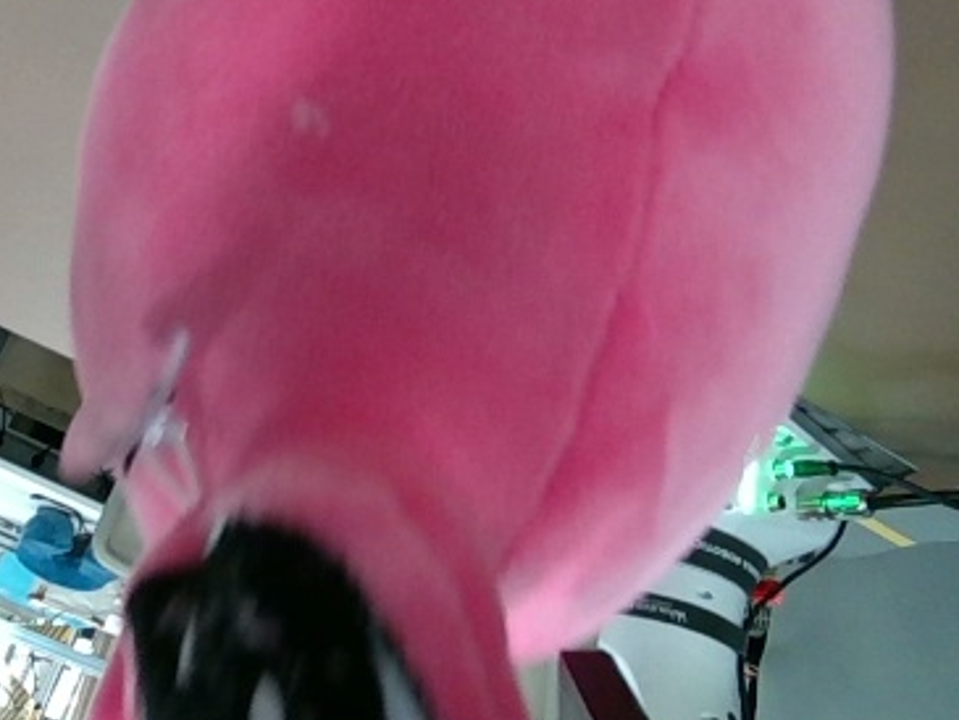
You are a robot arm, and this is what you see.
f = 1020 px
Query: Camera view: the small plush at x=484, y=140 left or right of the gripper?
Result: Confirmed: right.
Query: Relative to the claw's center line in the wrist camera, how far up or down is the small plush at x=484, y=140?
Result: Shift 3.4 inches up to line up.
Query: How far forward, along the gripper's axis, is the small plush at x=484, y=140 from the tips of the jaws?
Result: It's 1.2 inches.
